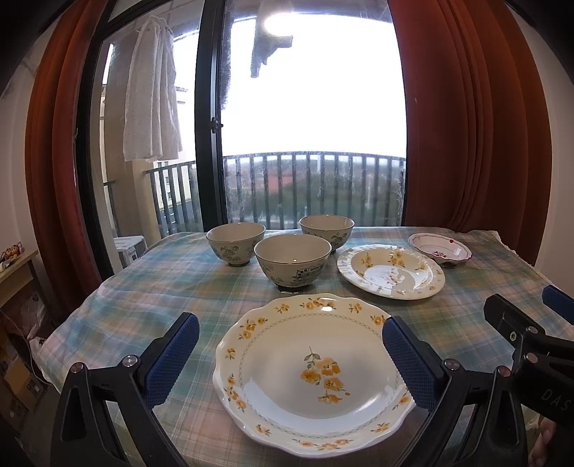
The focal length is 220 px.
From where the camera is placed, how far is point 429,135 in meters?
0.51

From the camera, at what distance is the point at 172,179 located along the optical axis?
212.2cm

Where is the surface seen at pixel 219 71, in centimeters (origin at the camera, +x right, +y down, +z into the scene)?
(-26.1, -67.1, 59.1)

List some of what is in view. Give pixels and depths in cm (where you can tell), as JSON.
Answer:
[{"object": "balcony door", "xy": [212, 126], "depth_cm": 64.6}, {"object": "low shelf", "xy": [14, 273]}]

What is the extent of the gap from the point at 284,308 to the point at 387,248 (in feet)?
0.91

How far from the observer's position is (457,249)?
448 mm

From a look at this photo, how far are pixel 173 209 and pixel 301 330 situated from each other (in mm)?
2479

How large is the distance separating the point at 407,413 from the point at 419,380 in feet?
0.38

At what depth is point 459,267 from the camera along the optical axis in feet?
1.30

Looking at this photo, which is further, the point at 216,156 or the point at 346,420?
the point at 216,156

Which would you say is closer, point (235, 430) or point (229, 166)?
point (235, 430)

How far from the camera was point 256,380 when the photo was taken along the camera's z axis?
7.64 inches

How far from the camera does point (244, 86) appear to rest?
619 mm

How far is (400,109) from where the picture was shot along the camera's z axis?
59.8cm

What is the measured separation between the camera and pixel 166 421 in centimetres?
14.3

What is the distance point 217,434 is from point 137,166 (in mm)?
2632

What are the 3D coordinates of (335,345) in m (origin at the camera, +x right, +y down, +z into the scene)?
(0.055, 0.111, 0.242)

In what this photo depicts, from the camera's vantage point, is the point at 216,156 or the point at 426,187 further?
the point at 216,156
